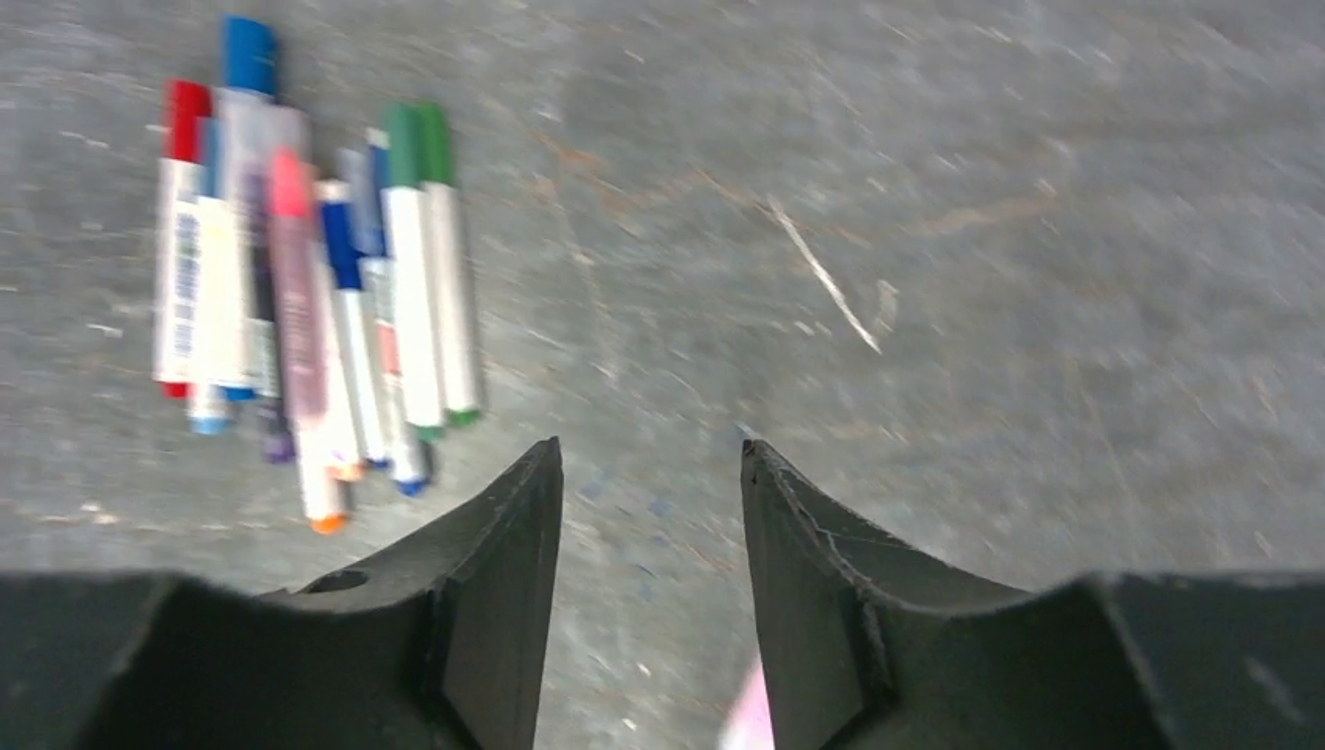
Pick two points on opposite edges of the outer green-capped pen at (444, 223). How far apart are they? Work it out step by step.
Real size ≈ 12.2 cm
Edge pixels: (432, 104), (465, 424)
Apparent size = √((465 − 432)² + (424 − 104)²) = 322 px
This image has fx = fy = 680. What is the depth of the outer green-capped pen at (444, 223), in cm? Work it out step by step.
Distance from the camera = focal length × real size ÷ apparent size = 680 × 12.2 ÷ 322 = 25.8 cm
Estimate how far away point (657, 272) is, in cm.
26.0
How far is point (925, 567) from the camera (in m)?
0.080
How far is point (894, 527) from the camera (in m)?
0.262
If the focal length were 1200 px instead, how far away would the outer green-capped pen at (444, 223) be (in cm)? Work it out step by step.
Distance from the camera = focal length × real size ÷ apparent size = 1200 × 12.2 ÷ 322 = 45.5 cm
